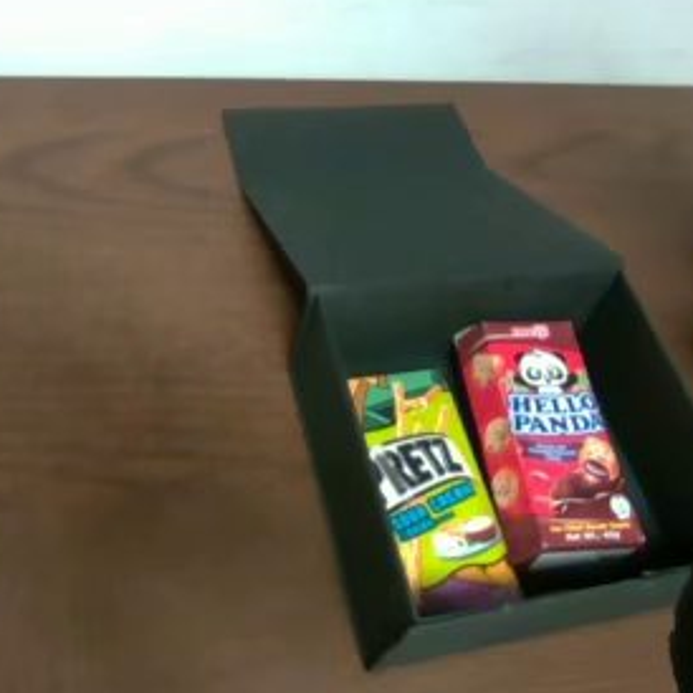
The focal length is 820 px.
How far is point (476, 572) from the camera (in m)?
0.414
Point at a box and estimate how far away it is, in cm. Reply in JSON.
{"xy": [423, 251], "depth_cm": 49.6}
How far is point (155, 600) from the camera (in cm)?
41.6
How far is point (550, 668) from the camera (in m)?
0.425
